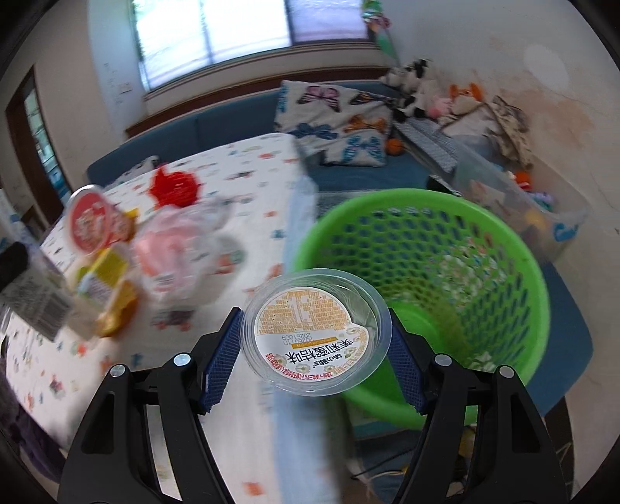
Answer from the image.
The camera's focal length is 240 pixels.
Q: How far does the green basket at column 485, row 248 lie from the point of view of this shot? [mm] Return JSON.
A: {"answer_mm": 252}
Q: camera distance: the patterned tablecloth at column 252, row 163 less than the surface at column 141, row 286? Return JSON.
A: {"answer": false}
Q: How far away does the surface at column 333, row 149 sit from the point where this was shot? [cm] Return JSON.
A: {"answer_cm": 102.1}
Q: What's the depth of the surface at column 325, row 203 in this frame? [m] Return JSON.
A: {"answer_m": 0.839}
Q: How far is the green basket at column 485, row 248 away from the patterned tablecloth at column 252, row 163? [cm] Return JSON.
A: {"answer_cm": 42.3}
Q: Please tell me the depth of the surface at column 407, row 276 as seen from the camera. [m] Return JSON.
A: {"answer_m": 0.372}
